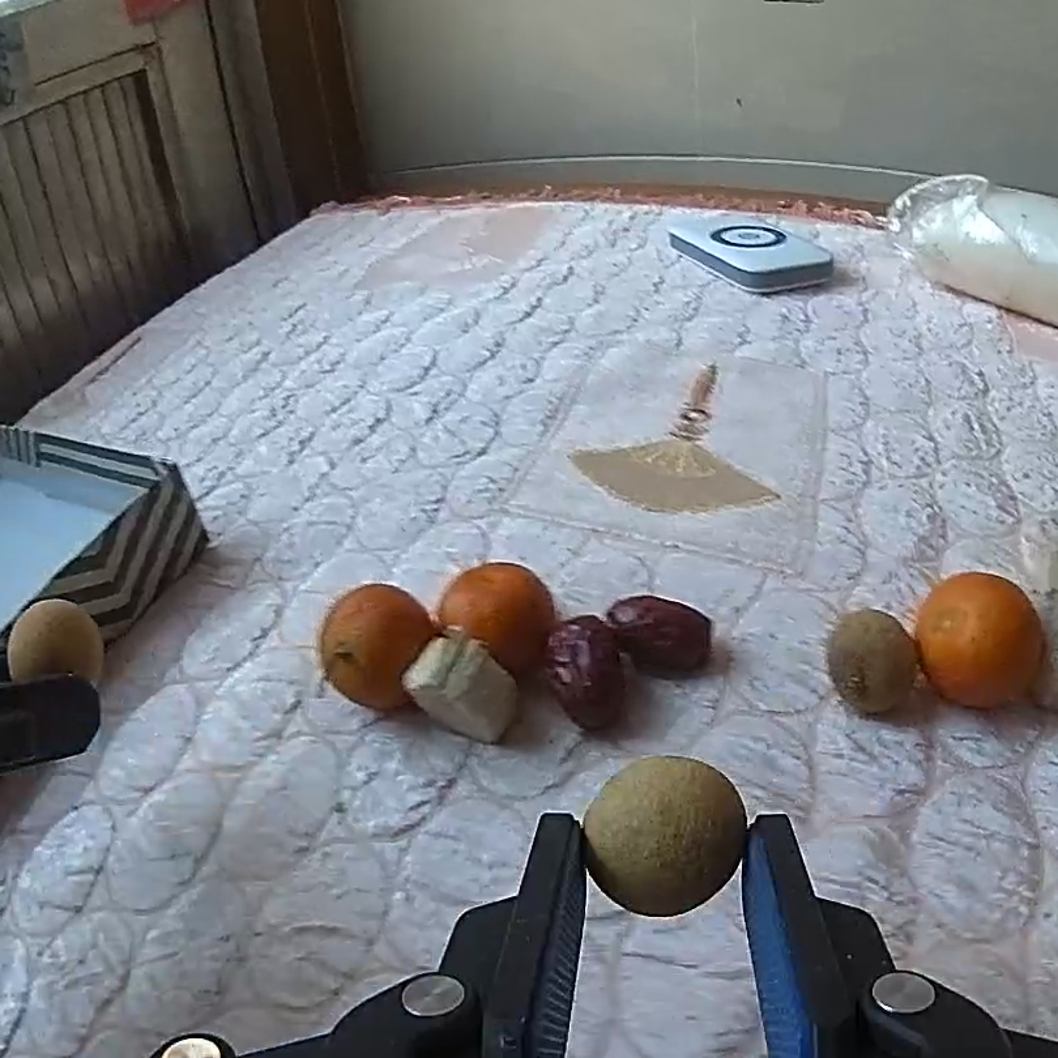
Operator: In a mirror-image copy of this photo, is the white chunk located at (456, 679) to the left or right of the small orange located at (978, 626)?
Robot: Right
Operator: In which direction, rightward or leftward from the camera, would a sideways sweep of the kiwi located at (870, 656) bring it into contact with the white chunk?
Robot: Leftward
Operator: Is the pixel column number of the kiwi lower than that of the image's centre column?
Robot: No
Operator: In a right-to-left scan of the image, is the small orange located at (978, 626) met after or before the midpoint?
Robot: Before
